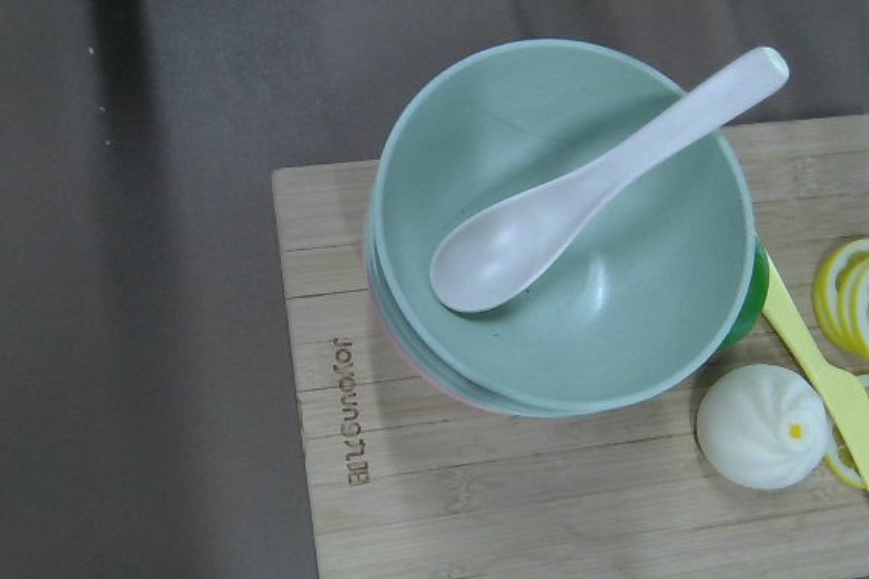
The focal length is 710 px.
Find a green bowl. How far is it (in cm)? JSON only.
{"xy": [639, 301], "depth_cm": 28.5}
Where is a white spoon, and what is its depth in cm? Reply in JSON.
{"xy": [508, 243], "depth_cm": 28.2}
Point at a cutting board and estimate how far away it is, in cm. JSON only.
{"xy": [472, 527], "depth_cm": 34.1}
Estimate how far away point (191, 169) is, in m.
0.350
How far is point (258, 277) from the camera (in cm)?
34.9
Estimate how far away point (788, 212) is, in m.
0.371
